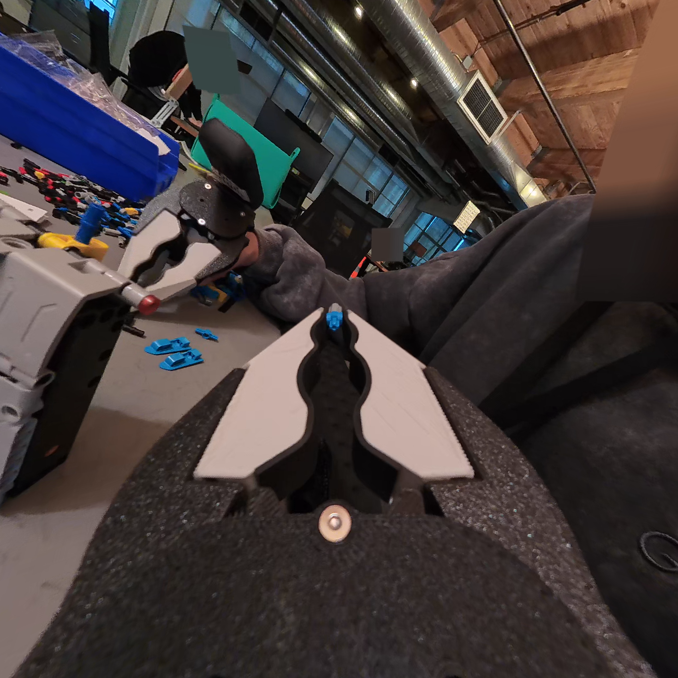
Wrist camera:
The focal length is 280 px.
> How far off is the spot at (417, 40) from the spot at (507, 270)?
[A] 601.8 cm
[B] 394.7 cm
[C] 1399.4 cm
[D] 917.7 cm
B
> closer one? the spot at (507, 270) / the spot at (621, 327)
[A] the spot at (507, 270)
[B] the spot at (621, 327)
B
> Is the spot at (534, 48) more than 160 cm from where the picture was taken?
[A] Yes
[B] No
A
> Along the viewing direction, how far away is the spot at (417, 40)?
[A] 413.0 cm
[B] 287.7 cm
B
